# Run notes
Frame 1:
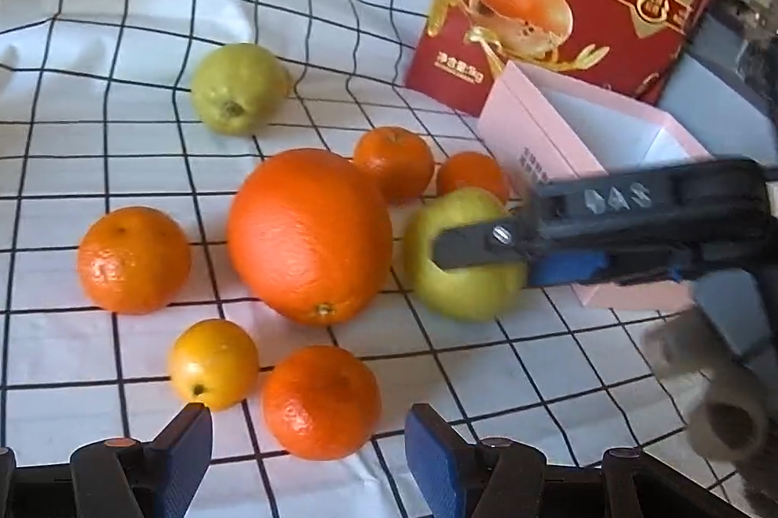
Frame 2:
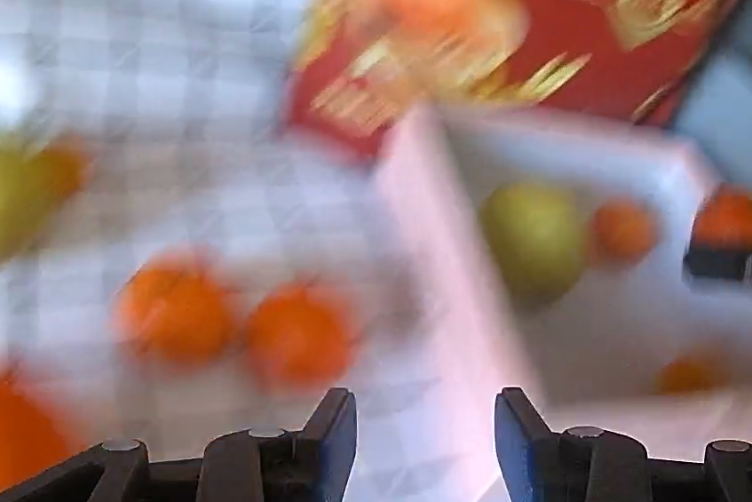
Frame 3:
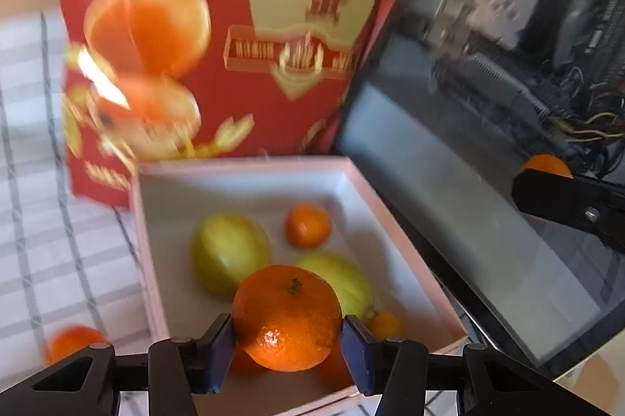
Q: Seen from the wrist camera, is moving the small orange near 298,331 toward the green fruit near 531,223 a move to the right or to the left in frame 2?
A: right
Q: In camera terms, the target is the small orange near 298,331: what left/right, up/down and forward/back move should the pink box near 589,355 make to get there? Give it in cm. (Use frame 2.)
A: left: 13.5 / up: 2.5 / back: 8.2
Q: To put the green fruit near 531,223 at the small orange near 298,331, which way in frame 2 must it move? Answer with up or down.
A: down
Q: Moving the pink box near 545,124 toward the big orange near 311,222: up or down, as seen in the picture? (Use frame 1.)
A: down
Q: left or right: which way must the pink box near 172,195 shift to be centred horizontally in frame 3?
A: right
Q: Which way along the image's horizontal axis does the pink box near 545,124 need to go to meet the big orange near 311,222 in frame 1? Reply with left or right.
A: left
